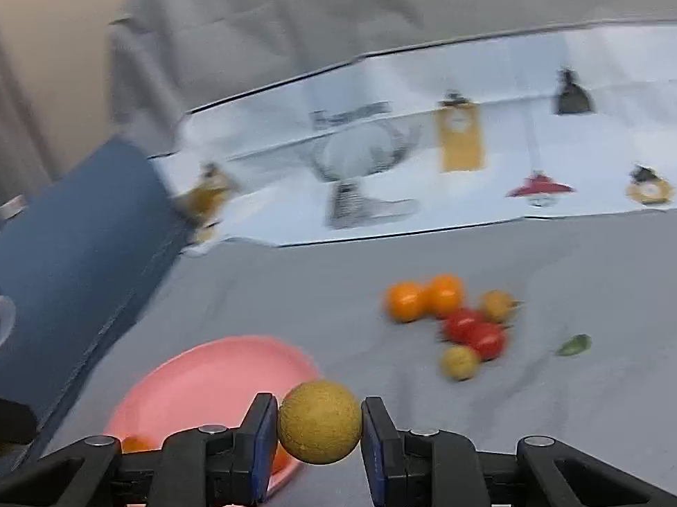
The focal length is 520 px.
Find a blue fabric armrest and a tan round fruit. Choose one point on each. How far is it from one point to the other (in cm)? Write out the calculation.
Blue fabric armrest: pixel (80, 262), depth ≈ 54.1 cm
Tan round fruit: pixel (319, 415), depth ≈ 12.9 cm
Difference across the image ≈ 27.7 cm
Depth difference = 54.1 − 12.9 = 41.2 cm
Total distance = √(difference across the image² + depth difference²) = √(27.7² + 41.2²) = 49.6 cm
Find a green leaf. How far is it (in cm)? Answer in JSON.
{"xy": [576, 343], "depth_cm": 39.0}
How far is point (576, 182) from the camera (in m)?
0.575
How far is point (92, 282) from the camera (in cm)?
55.0
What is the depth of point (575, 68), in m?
0.603
